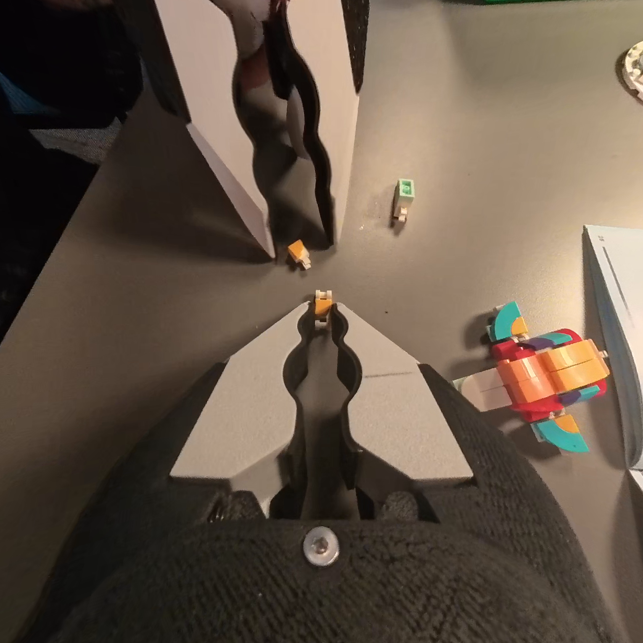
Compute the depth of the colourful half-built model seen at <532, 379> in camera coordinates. 117 mm
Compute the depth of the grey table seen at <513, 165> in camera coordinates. 188 mm
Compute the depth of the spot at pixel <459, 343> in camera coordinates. 152 mm
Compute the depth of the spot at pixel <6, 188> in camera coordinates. 174 mm
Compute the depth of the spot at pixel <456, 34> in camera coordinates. 226 mm
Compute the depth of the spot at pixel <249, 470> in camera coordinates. 64 mm
